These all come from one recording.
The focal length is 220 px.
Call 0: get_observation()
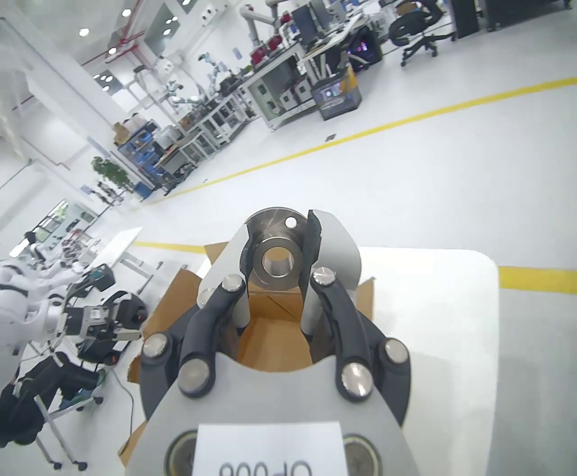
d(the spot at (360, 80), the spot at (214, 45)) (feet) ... 13
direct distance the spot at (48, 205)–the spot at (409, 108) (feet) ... 25
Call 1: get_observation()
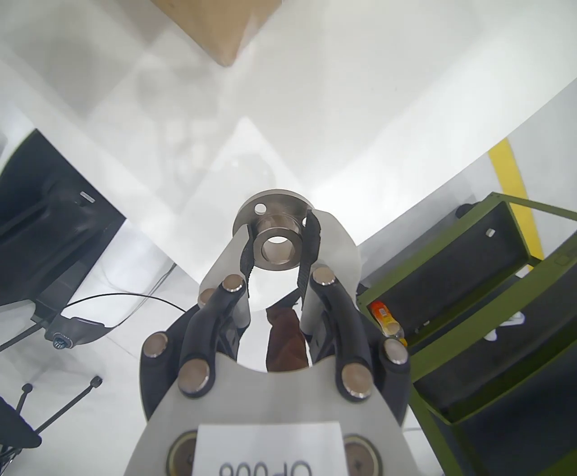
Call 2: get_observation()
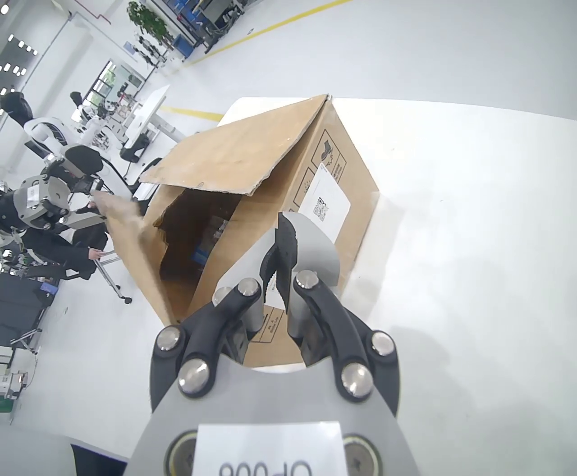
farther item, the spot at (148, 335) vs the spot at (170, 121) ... spot at (170, 121)
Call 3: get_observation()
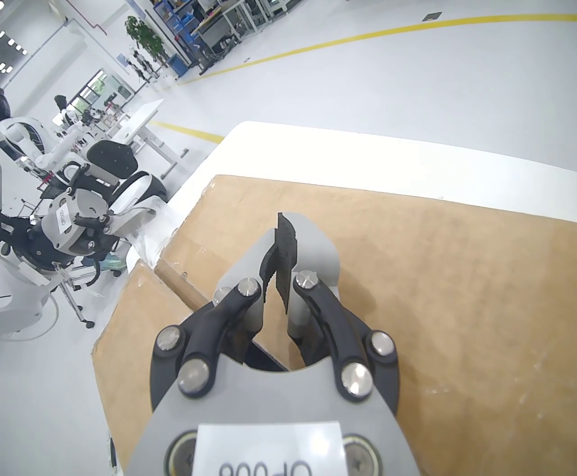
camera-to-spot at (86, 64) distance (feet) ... 15
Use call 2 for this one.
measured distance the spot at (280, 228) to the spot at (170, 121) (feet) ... 14
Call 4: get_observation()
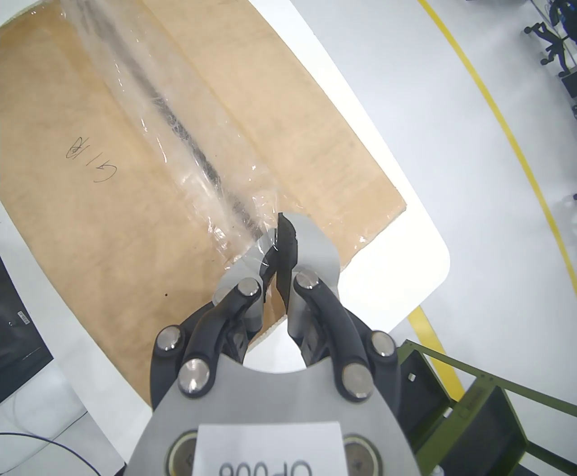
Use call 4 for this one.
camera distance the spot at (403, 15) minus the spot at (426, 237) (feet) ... 3
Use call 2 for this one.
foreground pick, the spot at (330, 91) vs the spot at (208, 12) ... spot at (330, 91)
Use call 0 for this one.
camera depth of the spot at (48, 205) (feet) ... 16
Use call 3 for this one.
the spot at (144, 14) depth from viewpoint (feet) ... 13
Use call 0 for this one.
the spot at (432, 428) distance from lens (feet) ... 1
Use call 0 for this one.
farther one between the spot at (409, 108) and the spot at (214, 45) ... spot at (214, 45)
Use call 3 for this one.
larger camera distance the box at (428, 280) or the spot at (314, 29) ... spot at (314, 29)
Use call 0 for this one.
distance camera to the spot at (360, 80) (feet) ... 10
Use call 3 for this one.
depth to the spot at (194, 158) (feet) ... 7
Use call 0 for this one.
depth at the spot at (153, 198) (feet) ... 17
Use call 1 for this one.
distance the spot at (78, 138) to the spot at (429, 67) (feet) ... 1
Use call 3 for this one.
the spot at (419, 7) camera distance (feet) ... 5
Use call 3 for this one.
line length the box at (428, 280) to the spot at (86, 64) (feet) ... 24
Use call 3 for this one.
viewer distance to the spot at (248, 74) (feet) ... 9
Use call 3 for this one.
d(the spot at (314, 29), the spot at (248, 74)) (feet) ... 3
